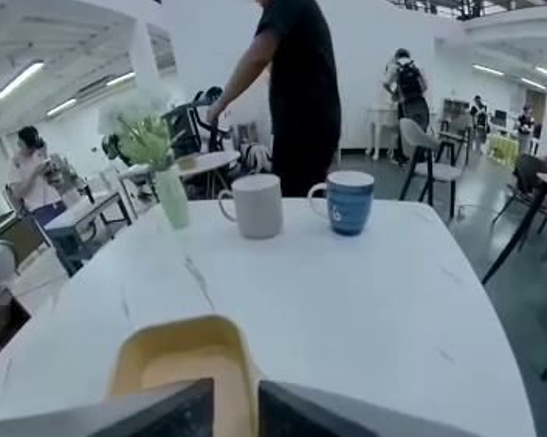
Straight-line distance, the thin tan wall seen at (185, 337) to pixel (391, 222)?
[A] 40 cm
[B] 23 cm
[A] 40 cm
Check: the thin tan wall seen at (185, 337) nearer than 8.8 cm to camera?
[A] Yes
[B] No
[B] No
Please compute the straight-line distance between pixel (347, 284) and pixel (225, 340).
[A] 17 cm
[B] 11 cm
[A] 17 cm
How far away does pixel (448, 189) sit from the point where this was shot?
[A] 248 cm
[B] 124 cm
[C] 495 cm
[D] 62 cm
[A] 248 cm
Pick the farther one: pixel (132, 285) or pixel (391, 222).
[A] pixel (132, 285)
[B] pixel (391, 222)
[B] pixel (391, 222)
